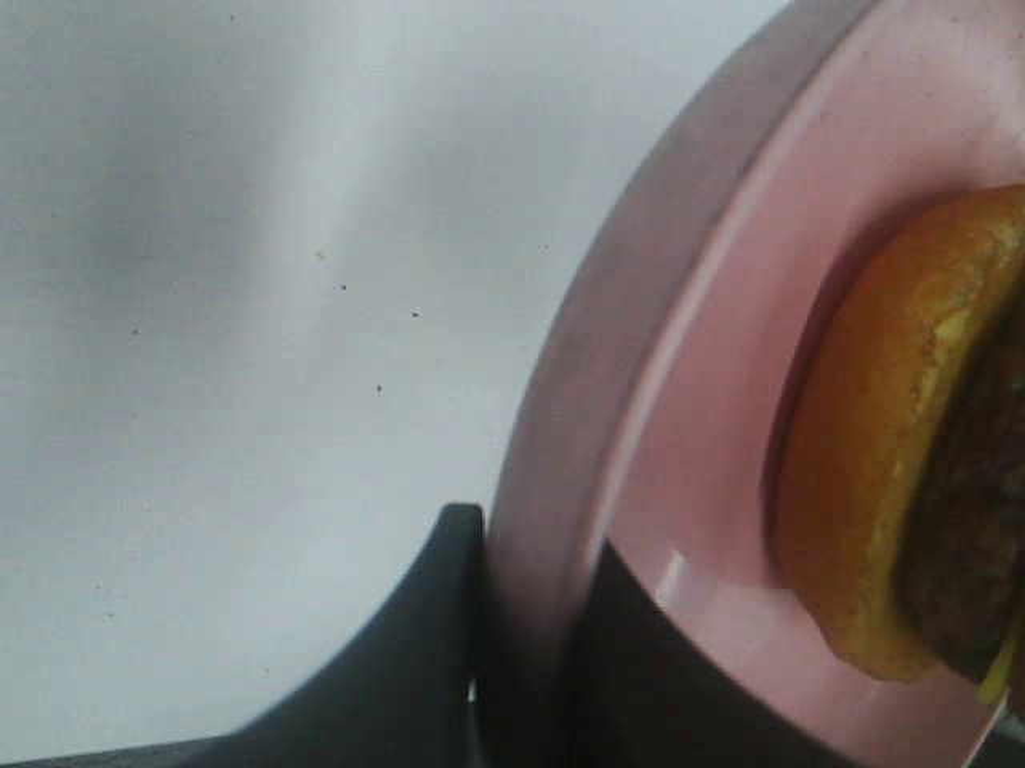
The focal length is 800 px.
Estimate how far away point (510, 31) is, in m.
0.288
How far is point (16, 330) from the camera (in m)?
0.198
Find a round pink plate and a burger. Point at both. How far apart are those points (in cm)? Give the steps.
Round pink plate: at (862, 111), depth ≈ 13.2 cm
Burger: at (899, 527), depth ≈ 13.9 cm
Offset in the image plane ≈ 7.0 cm
Depth offset = 13.9 - 13.2 = 0.7 cm
Total distance = sqrt(offset in the image plane^2 + depth offset^2) = sqrt(7.0^2 + 0.7^2) = 7.0 cm
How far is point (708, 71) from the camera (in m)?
0.365
